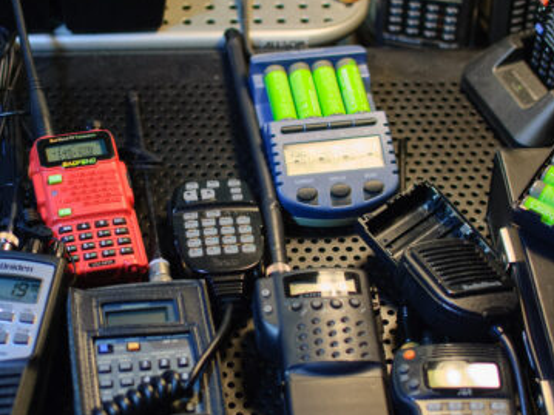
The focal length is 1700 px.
d(the red handheld radio located at [88, 204], the handheld radio located at [323, 367]): 18.6 cm.
the red handheld radio located at [88, 204] width across: 5.6 cm.
